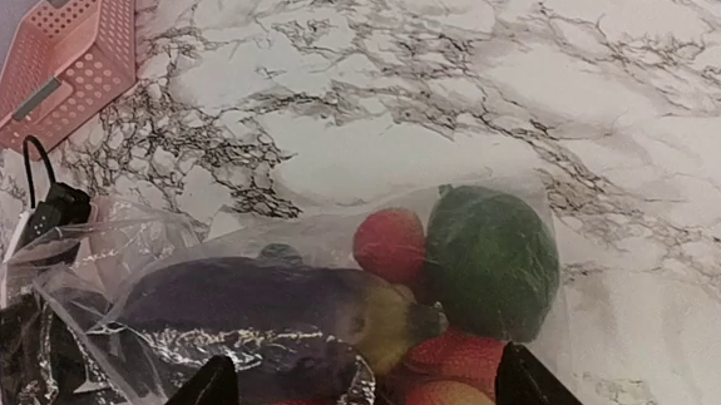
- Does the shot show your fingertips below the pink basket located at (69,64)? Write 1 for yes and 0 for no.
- 1.
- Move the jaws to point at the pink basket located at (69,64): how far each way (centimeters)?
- Adjust 30.1 cm left and 1.1 cm up.
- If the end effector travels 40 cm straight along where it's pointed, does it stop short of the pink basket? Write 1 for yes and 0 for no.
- 0
